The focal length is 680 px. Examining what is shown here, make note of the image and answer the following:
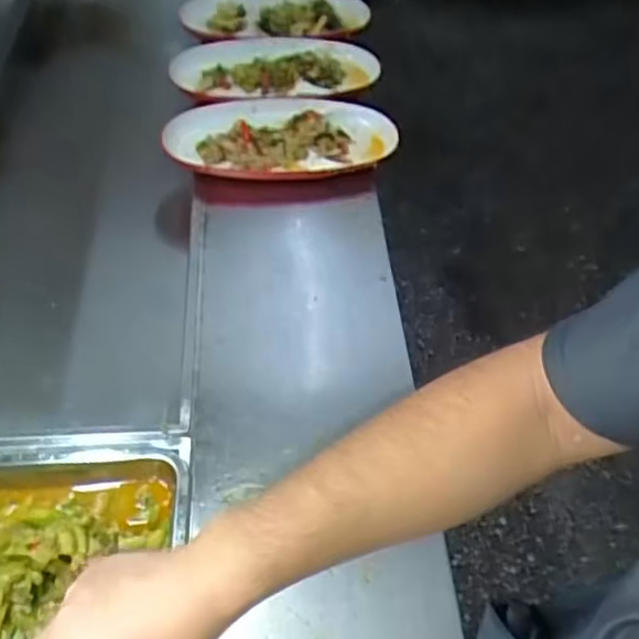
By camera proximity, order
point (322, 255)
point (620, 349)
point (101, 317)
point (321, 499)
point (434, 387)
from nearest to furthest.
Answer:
point (620, 349)
point (321, 499)
point (434, 387)
point (322, 255)
point (101, 317)

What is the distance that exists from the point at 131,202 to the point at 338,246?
0.295 m

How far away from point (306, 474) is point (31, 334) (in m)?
0.692

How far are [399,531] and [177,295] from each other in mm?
629

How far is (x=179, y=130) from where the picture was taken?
955mm

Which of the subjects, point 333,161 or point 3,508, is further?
point 333,161

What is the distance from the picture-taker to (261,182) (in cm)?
94.7

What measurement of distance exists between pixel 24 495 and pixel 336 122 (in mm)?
637

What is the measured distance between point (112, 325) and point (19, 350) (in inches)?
5.26

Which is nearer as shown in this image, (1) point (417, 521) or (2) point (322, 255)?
(1) point (417, 521)

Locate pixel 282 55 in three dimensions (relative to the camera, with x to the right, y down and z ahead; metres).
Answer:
(-0.056, -0.402, 1.039)

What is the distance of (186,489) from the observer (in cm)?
65.9

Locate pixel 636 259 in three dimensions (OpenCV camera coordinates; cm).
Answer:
(94.3, -17.9, 203.2)

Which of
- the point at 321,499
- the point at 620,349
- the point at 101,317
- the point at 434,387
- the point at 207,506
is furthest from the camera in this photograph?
the point at 101,317

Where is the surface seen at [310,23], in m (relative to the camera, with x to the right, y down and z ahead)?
(-0.015, -0.478, 1.103)

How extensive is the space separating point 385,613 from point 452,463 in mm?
274

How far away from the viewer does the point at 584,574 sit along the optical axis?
139.3 centimetres

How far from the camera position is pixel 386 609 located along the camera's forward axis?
0.615m

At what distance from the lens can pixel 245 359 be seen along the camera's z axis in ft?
2.629

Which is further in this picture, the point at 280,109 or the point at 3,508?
the point at 280,109

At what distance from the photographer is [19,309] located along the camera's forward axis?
3.123ft

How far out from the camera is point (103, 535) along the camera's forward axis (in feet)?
2.150

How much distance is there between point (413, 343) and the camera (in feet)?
5.589
